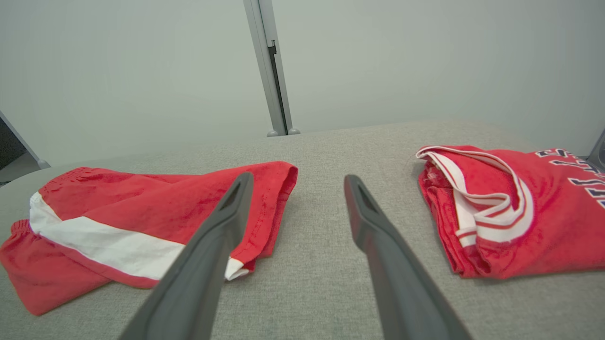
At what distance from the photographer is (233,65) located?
2.104ft

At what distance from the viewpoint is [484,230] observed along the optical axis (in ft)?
0.576

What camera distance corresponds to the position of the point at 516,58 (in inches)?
22.56

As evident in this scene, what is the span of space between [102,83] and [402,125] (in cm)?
86.0

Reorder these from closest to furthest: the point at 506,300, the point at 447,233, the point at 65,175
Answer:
the point at 506,300
the point at 447,233
the point at 65,175

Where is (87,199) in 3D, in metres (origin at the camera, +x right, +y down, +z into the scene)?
(-0.247, 0.038, 0.259)

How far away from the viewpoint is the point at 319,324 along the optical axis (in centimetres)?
17.0

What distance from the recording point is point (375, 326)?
0.540ft

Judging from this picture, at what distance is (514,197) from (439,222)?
70 mm

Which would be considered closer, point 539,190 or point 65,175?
point 539,190

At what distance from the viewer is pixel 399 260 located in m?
0.066

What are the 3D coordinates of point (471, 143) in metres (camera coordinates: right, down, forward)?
(0.253, -0.034, 0.337)

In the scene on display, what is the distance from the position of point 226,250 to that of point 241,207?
17 millimetres

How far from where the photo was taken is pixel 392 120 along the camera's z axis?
698 mm

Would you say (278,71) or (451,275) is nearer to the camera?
(451,275)

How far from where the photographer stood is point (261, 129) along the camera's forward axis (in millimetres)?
747

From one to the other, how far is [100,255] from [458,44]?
791 mm

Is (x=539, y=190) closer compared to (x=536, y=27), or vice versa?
(x=539, y=190)

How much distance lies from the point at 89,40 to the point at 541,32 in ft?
3.919

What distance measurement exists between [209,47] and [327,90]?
13.45 inches

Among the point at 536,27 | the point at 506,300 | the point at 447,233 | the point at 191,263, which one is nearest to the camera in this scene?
the point at 191,263

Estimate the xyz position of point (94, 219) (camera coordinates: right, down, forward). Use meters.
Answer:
(-0.200, 0.052, 0.216)

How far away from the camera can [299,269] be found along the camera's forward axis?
204 millimetres
